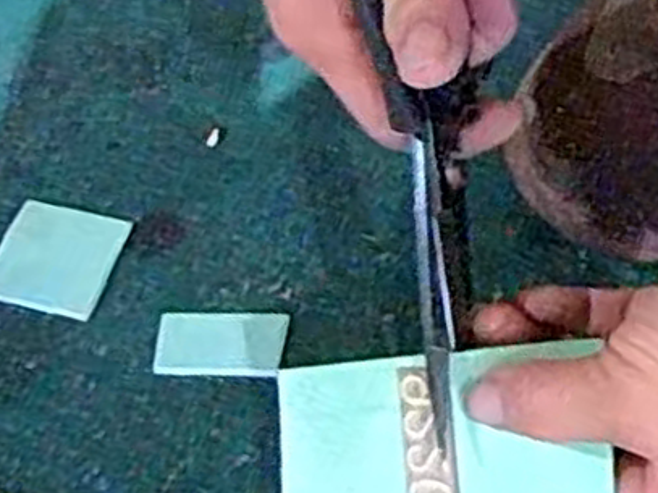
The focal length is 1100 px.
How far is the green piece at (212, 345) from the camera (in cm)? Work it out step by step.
Edges: (155, 344), (284, 345)
Real span ≈ 4.5 cm
Span in the image = √((284 - 155)² + (345 - 344)²) = 129 px
Depth = focal length × real span / span in the image = 1100 × 4.5 / 129 = 38.4 cm
